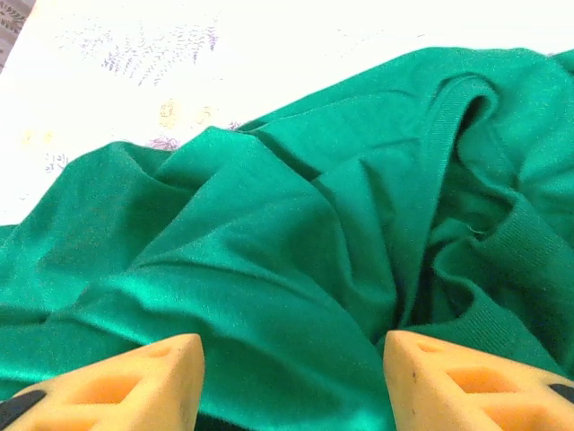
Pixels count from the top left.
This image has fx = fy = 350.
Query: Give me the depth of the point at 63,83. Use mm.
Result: About 388 millimetres.
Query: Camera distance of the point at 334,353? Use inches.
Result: About 4.6 inches.
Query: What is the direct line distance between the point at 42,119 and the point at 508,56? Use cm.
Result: About 44.1 centimetres.
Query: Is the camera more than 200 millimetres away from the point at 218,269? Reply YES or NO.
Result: NO.
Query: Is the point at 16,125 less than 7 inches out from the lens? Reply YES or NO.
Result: NO.
